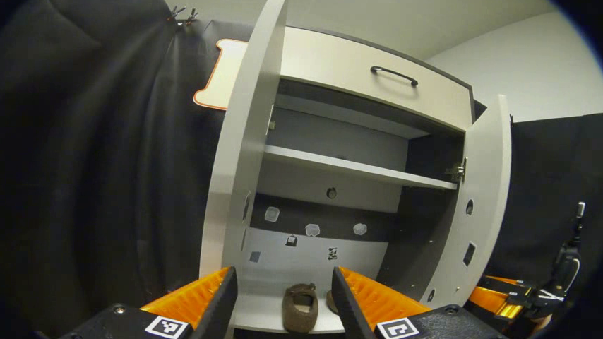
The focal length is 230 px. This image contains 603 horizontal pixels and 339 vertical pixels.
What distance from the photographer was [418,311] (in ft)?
0.252

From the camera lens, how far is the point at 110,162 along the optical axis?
1.508 feet

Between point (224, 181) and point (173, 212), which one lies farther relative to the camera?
point (173, 212)

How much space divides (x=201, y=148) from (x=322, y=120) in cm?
38.1

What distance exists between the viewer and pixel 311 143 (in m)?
0.660

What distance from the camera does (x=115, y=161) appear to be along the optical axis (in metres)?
0.482

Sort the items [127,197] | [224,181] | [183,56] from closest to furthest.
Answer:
[224,181] → [127,197] → [183,56]

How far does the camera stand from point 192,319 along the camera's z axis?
0.072 m

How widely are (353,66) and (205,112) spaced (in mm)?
473

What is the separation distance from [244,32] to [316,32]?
19.30 inches

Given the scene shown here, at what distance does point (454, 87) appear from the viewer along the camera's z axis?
417mm

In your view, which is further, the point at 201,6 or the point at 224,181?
the point at 201,6

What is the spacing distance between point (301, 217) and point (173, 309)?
0.606 m

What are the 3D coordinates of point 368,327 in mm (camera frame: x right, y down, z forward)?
(30, 75, 70)

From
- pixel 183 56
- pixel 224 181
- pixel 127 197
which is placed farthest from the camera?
pixel 183 56

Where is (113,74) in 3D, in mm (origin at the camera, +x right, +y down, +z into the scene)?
(-501, -295, 396)

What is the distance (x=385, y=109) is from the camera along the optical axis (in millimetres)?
419

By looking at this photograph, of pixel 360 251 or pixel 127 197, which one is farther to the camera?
pixel 360 251

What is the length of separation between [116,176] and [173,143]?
21.8 cm

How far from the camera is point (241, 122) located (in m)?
0.119

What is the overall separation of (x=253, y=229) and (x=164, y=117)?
49.5 centimetres

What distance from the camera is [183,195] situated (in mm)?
628

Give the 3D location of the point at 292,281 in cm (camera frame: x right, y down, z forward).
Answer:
(-2.4, 42.5, 67.0)
